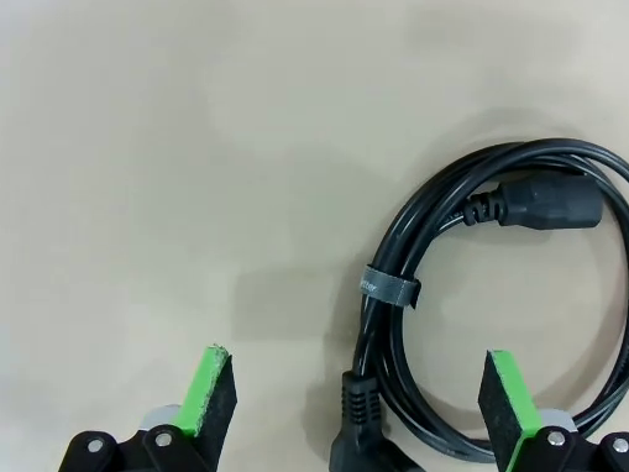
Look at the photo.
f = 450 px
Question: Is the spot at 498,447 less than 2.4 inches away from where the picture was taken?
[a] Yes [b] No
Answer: [b]

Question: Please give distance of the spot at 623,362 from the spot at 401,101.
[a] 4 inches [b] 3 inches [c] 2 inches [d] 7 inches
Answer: [d]

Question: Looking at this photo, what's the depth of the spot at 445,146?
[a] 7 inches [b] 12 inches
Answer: [a]

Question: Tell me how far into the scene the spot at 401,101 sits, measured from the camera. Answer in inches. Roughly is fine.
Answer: 7 inches

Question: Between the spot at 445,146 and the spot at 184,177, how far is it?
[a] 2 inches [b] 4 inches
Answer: [b]

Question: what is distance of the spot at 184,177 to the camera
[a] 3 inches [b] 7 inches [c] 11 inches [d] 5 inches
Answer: [b]

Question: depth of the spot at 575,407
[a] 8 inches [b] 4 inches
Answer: [a]

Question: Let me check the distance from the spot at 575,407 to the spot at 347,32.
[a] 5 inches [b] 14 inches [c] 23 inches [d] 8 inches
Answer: [d]

